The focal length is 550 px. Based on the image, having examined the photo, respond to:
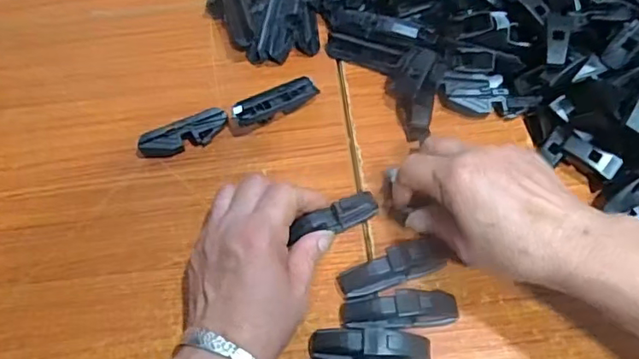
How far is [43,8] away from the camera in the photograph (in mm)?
565

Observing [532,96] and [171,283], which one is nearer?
[171,283]

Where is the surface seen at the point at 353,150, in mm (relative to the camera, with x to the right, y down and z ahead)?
(27, -23, 448)

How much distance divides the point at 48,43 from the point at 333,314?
384 mm

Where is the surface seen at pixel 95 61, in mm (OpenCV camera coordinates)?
(-210, -111, 519)

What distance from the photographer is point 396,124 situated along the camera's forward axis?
1.508ft

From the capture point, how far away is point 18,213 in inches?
17.19

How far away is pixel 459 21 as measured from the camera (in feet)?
1.501

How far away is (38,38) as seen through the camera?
540 mm

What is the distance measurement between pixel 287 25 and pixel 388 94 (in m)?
0.110

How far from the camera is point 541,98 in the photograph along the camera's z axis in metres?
0.440

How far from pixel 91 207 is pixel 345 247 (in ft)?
0.667

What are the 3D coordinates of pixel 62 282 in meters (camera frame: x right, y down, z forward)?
(-0.188, 0.075, 0.405)

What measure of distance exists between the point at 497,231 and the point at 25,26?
1.626ft

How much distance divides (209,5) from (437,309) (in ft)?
1.173

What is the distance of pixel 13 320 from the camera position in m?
0.392

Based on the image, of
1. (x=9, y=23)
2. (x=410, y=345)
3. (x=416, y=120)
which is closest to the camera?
(x=410, y=345)

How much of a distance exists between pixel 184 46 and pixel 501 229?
1.139 ft

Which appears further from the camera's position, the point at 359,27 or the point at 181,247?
the point at 359,27

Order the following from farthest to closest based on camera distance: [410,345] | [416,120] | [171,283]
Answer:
[416,120], [171,283], [410,345]

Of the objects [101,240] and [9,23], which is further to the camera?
[9,23]

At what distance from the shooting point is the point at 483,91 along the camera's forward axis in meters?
0.448

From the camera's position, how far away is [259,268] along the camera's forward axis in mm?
331
